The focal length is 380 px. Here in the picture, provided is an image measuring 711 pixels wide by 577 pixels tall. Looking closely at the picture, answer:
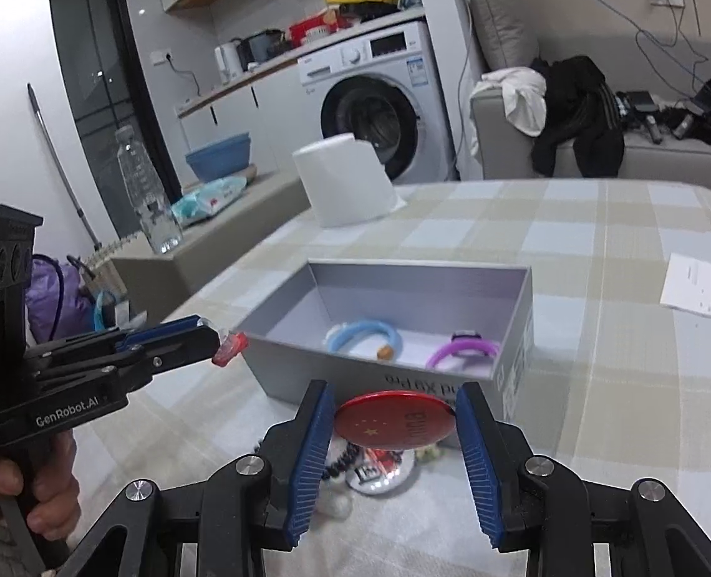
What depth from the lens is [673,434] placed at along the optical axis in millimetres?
146

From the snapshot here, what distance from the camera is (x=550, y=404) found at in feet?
0.656

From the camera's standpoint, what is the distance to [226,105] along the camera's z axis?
1.904 metres

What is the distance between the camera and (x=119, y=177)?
6.284 ft

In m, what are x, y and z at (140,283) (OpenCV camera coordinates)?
(-0.424, -0.010, 0.671)

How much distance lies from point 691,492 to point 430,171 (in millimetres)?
1451

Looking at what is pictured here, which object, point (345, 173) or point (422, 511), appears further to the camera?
point (345, 173)

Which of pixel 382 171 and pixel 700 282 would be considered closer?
pixel 700 282

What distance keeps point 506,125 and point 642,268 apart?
903 millimetres

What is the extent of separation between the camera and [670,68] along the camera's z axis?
92.3 centimetres

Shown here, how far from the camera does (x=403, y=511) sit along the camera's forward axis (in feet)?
0.571

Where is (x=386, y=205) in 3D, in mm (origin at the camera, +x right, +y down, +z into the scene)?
(44, -120, 546)

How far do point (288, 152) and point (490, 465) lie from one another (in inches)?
76.89

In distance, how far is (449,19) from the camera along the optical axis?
1093 mm

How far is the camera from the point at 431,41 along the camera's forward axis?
3.893 feet

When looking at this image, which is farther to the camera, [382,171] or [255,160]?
[255,160]

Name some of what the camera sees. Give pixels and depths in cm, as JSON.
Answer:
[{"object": "worktop", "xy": [665, 421], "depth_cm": 15.5}, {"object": "red round badge", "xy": [395, 421], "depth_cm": 12.1}]

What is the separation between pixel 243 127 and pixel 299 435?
2.134m
